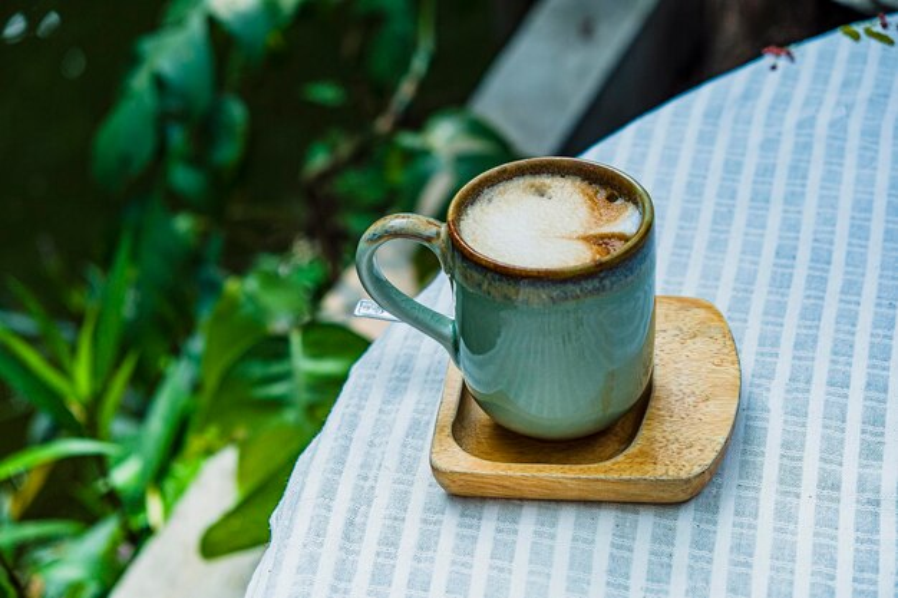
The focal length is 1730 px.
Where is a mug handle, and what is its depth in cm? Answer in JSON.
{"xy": [393, 294], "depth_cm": 71.6}
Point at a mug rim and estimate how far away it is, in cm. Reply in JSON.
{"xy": [558, 169], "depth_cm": 71.0}
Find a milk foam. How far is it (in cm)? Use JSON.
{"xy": [548, 222], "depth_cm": 69.0}
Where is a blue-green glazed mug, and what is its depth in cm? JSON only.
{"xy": [537, 313], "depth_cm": 65.5}
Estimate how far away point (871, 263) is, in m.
0.781
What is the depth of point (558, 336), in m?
0.662
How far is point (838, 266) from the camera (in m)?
0.781
